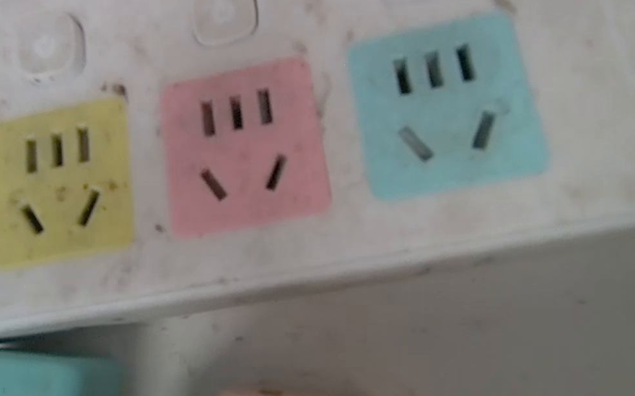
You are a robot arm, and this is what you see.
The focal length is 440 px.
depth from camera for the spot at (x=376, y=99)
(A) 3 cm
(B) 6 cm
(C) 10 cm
C
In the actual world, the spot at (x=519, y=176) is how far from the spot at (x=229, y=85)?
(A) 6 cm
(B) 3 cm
A
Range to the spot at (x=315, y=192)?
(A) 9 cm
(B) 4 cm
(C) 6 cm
A
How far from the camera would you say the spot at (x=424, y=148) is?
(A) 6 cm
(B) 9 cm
B
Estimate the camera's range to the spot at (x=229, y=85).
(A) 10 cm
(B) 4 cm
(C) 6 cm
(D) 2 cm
A
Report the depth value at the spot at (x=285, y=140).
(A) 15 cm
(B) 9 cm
B
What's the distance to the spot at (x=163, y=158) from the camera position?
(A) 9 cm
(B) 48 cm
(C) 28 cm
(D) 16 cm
A
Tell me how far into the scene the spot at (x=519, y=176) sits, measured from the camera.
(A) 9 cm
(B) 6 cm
A
